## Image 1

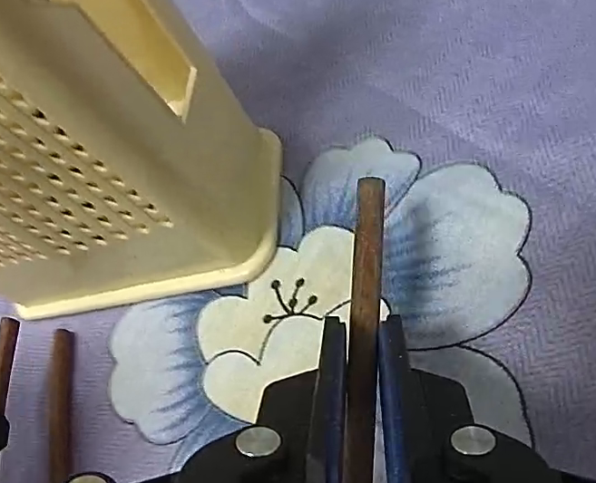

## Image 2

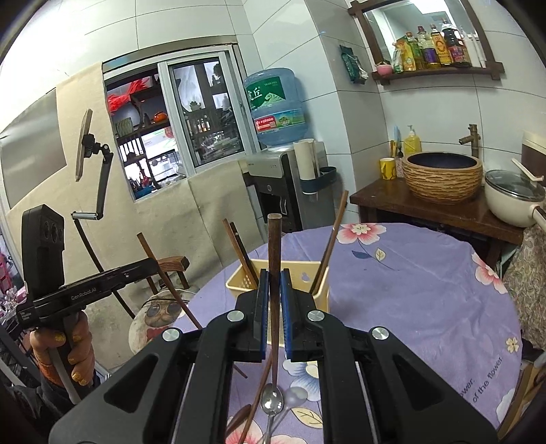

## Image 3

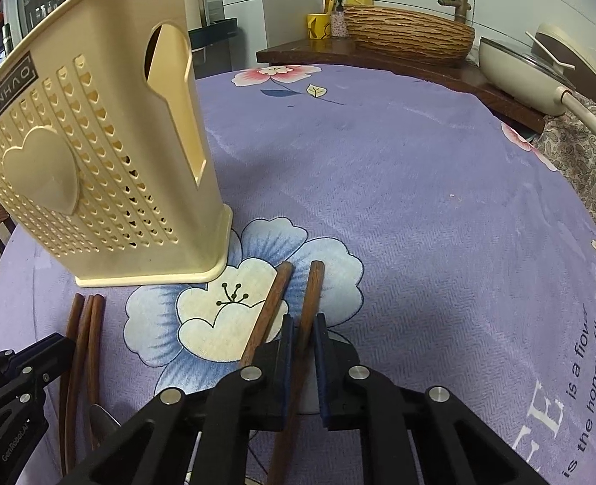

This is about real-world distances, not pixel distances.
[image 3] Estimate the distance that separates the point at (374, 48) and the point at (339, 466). 777 mm
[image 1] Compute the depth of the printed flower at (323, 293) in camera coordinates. 166 mm
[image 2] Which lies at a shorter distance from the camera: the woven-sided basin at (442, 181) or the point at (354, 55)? the woven-sided basin at (442, 181)
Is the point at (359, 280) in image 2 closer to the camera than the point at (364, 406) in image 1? no
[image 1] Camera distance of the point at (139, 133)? 132 mm
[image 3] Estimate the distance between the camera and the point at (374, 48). 530 mm
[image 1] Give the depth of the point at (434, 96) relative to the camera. 182 mm
